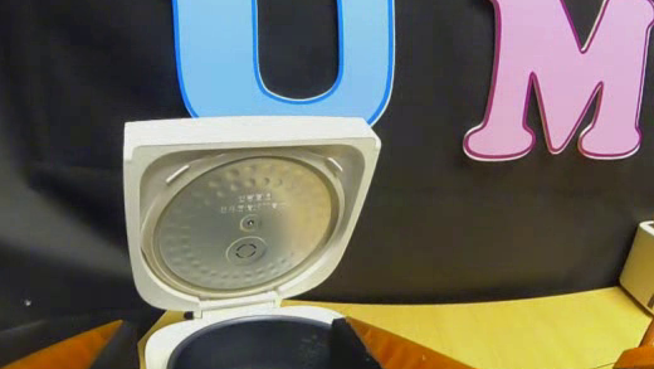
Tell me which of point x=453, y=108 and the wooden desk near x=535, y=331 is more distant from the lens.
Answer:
the wooden desk near x=535, y=331
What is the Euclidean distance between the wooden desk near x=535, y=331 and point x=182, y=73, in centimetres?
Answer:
around 76.1 centimetres
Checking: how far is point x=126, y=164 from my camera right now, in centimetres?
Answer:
around 27.6 centimetres
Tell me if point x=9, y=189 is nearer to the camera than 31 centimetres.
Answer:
no
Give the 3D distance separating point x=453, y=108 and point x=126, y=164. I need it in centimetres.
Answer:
around 41.5 centimetres
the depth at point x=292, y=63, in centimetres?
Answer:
around 48.8 centimetres
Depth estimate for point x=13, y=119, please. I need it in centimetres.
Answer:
around 50.6 centimetres
